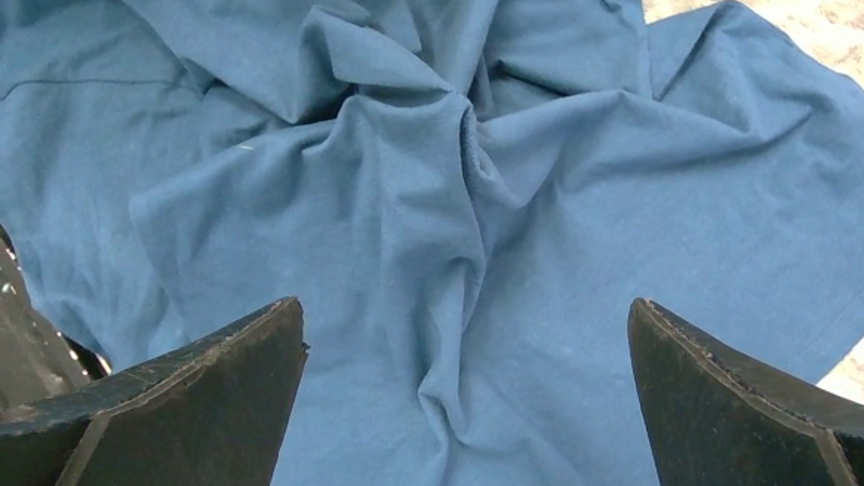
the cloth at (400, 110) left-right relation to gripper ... left
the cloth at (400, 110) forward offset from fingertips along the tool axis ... 106 millimeters
